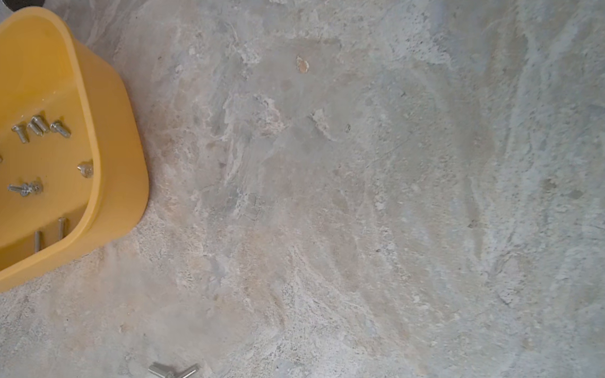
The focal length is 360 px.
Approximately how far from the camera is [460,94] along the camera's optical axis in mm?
233

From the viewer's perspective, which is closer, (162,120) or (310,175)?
(310,175)

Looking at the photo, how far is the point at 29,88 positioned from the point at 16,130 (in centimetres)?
4.5

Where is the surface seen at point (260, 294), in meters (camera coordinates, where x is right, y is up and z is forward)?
(-0.031, -0.074, 0.254)

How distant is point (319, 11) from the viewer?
0.266 metres

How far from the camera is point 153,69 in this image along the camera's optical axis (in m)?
0.304

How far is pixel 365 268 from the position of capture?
0.236 metres

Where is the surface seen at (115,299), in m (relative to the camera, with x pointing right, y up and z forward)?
(-0.163, -0.090, 0.292)

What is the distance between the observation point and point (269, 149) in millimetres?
266

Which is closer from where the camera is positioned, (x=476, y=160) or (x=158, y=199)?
(x=476, y=160)

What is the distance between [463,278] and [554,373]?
6.6cm

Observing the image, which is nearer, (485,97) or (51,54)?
(485,97)

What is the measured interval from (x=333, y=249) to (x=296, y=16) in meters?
0.156

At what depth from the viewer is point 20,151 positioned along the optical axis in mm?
339

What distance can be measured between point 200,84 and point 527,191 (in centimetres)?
23.5

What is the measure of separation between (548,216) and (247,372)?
0.215 meters

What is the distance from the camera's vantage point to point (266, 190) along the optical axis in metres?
0.263

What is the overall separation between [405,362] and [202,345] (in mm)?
151

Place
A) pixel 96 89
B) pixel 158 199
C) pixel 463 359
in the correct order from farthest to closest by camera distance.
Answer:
1. pixel 158 199
2. pixel 96 89
3. pixel 463 359

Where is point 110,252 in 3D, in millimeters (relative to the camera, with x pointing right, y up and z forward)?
(-168, -52, 298)

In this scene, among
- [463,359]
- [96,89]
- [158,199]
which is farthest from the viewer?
[158,199]

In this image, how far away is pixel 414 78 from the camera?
0.242 m

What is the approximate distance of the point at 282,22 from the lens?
27.4 cm
